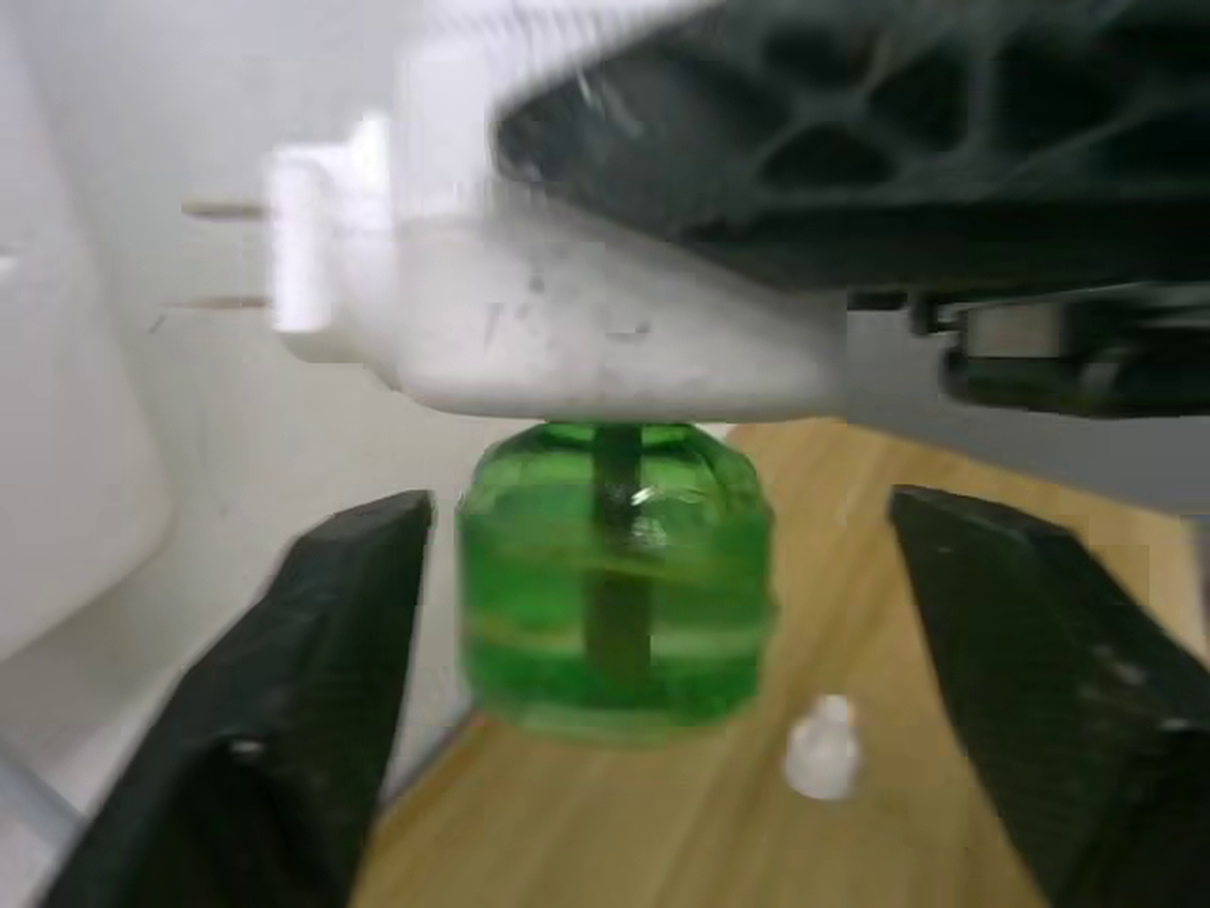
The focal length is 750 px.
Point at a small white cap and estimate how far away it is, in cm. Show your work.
Location: (821, 744)
Edges: (821, 697), (821, 799)
Span in the image = 799 - 697 = 102 px
Real span ≈ 4.3 cm
Depth = focal length · real span / span in the image = 750 · 4.3 / 102 = 31.6 cm
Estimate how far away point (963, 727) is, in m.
0.081
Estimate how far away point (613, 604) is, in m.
0.083
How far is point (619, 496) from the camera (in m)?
0.081
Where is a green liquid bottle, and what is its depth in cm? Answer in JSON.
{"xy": [617, 576], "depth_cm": 8.2}
